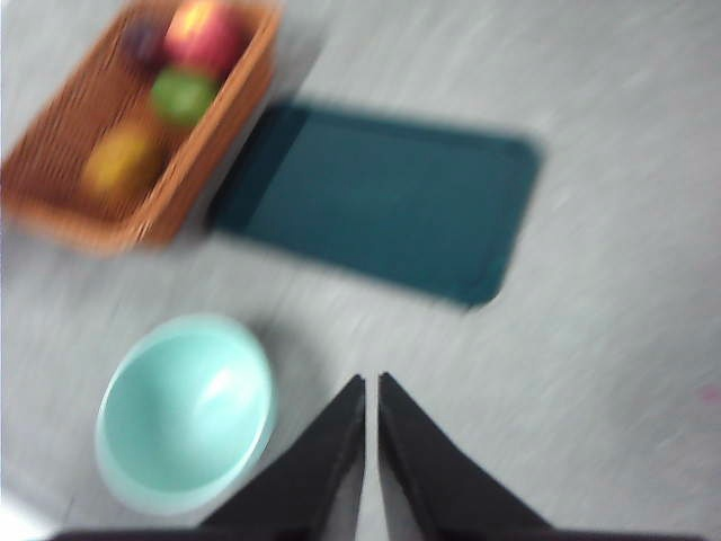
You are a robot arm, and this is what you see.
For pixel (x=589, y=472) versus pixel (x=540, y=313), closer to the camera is pixel (x=589, y=472).
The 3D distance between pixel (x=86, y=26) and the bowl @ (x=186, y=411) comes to 0.542 metres.
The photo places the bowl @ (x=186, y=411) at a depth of 0.390 metres.
